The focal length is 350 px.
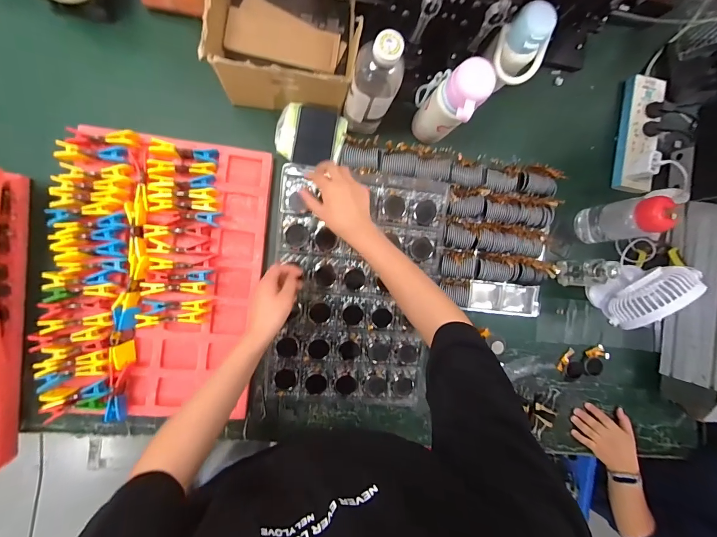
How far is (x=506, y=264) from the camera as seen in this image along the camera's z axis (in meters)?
0.689

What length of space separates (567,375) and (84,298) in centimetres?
97.1

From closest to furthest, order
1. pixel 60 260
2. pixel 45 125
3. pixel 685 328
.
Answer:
pixel 60 260 → pixel 45 125 → pixel 685 328

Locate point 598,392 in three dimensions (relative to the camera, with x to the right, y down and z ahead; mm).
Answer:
(545, 282, 800)

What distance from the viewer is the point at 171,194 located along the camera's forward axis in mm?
613

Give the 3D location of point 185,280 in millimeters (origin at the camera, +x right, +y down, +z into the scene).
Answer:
(-306, 20, 625)

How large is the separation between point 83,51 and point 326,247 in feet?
1.875

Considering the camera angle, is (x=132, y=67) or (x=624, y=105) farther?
(x=624, y=105)

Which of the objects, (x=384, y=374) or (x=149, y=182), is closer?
(x=149, y=182)

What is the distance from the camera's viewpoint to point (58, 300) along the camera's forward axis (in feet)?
1.940

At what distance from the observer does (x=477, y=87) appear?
0.533 m

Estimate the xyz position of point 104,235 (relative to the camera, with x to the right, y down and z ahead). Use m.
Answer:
(-0.432, -0.056, 0.599)

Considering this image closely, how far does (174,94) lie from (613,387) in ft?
3.820

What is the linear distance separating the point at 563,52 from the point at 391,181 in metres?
0.537

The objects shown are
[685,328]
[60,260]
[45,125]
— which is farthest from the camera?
[685,328]

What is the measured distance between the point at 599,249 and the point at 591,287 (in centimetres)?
9.8

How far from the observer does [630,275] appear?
708 mm

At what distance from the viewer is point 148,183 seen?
0.606 meters

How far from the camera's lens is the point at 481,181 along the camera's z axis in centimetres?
69.3

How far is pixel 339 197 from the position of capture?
523 mm

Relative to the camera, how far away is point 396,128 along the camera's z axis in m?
0.759

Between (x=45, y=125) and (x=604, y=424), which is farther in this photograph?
(x=604, y=424)

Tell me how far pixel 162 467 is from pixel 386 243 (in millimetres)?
385
